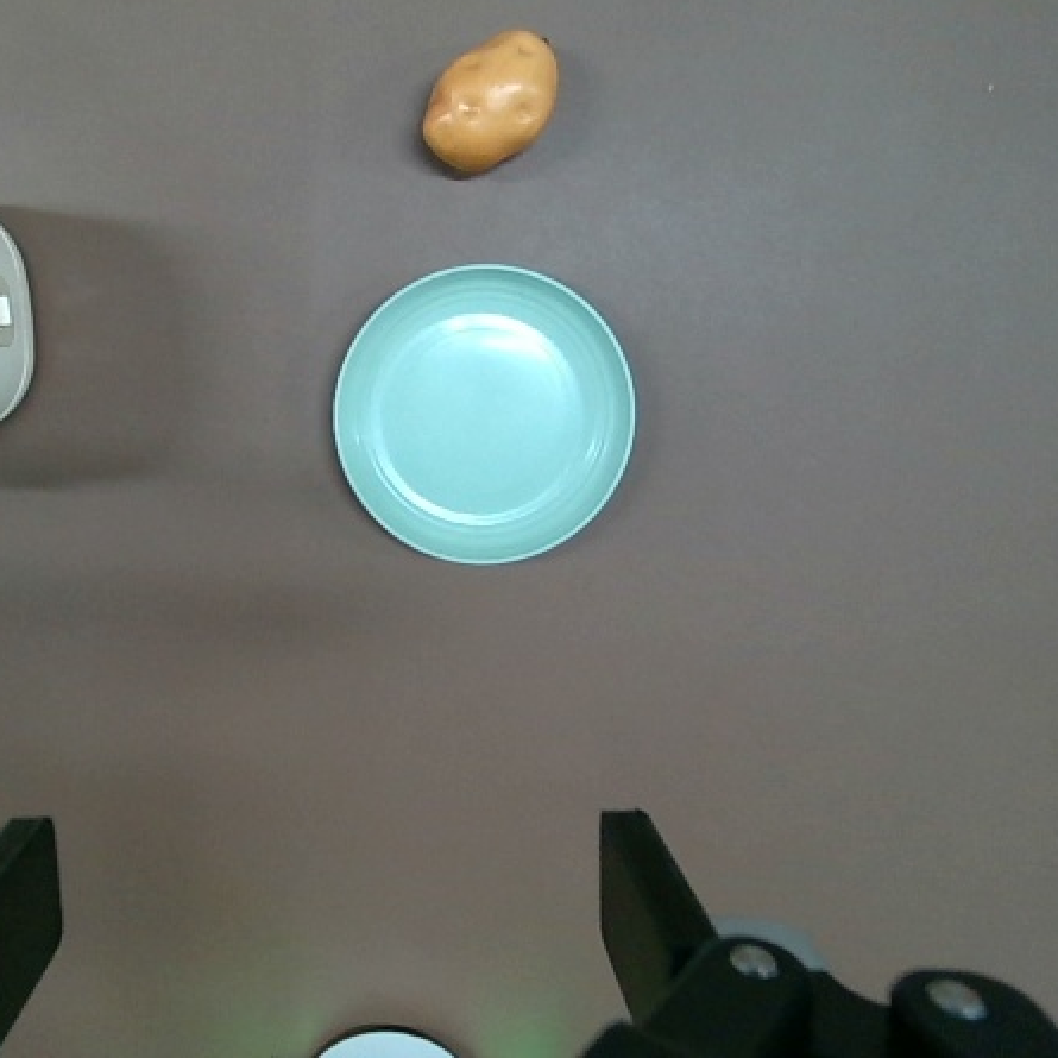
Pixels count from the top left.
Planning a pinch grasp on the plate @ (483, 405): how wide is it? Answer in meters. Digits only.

0.198

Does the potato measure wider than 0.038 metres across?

Yes.

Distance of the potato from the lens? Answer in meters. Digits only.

0.542

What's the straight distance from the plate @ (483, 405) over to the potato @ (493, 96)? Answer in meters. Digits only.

0.192

